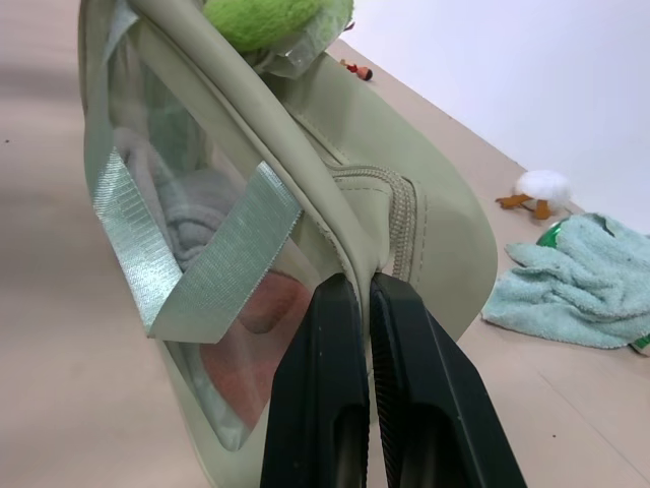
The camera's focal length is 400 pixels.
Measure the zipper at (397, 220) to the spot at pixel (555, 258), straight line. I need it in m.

0.337

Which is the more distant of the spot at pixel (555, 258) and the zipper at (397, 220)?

spot at pixel (555, 258)

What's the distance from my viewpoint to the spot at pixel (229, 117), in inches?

4.7

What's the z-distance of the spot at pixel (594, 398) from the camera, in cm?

30.0

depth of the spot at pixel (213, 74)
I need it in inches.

4.6

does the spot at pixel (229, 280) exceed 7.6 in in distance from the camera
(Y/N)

N

